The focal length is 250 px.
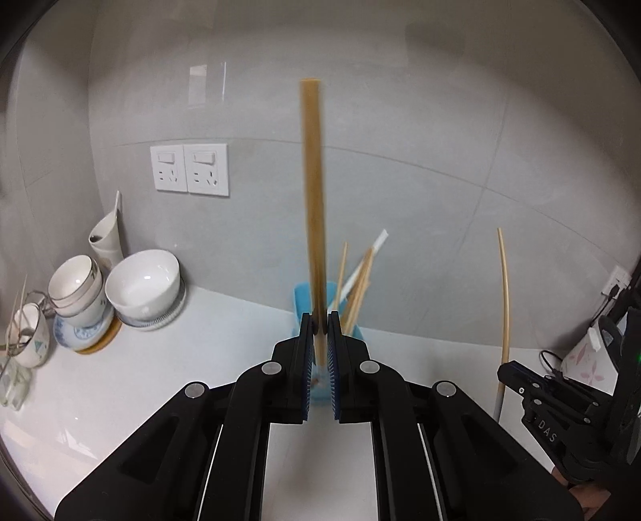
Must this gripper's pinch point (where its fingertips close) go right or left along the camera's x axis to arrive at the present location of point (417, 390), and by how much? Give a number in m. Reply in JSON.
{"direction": "right", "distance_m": 0.034}

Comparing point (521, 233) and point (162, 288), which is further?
point (162, 288)

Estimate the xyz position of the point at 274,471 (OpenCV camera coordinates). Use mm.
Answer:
(-61, 298, 255)

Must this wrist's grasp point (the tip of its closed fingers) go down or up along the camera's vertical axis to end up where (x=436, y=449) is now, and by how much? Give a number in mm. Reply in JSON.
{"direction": "down", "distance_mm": 18}

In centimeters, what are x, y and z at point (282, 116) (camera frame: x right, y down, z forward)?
(-4.6, -19.5, 28.4)

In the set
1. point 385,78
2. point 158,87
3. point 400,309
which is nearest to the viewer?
point 385,78

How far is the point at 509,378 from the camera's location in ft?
0.482

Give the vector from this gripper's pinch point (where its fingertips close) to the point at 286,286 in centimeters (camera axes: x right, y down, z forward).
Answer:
(-5.7, 0.9, 33.1)

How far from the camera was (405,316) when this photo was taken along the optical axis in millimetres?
450

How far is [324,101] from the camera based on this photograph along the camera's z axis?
0.263 meters

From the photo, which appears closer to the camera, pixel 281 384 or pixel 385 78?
pixel 281 384

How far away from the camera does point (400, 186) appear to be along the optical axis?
310 millimetres

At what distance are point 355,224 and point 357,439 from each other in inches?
13.18

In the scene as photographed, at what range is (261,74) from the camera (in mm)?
250

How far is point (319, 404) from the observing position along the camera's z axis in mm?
352

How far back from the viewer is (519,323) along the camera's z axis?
1.317ft

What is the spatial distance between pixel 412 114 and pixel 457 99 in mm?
68

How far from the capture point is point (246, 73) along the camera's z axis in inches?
9.87

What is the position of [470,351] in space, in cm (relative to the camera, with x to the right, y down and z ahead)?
(34.5, 19.8, 44.9)

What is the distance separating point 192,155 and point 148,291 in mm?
324

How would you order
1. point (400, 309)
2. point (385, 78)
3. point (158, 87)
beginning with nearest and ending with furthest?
point (385, 78) < point (158, 87) < point (400, 309)

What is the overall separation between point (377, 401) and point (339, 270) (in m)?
0.347

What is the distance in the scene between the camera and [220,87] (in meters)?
0.265

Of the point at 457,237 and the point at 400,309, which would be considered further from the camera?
the point at 400,309

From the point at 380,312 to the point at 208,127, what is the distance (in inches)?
17.33

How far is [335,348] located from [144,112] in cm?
48.0

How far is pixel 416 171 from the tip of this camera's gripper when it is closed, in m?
0.262
